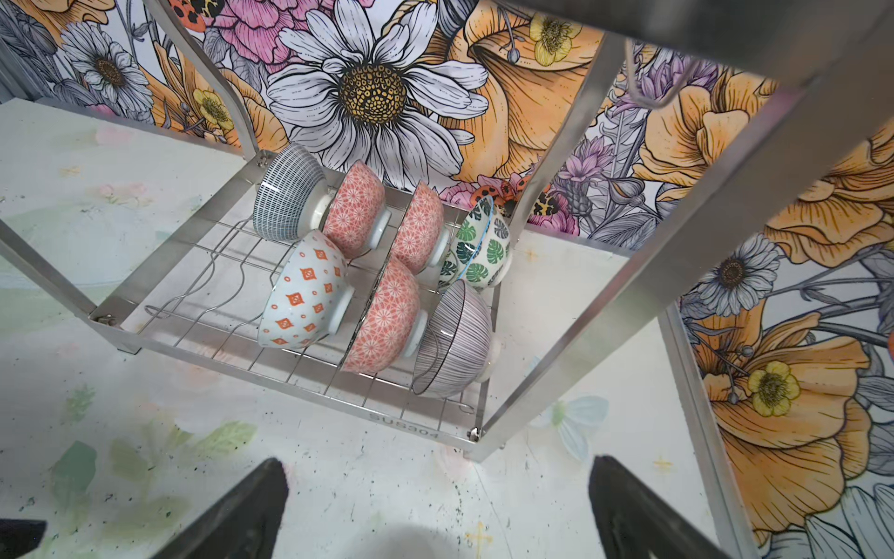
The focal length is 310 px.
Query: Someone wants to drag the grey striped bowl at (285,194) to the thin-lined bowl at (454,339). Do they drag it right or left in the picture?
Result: right
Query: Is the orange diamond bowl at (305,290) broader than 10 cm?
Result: no
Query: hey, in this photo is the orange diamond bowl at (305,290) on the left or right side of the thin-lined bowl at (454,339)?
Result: left
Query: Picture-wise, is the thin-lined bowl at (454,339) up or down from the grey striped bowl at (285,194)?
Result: down
